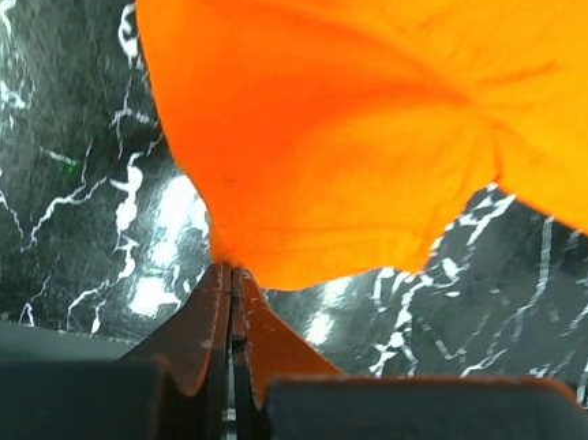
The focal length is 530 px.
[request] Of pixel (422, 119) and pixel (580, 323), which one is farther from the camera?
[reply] Pixel (580, 323)
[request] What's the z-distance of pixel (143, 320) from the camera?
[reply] 248mm
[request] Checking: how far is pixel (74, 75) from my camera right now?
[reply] 204mm
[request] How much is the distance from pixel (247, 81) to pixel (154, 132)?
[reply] 45mm
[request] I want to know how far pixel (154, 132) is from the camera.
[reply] 222mm
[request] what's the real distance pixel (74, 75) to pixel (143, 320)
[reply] 116mm
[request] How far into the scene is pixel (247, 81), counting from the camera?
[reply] 220mm
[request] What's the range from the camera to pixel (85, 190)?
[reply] 220mm
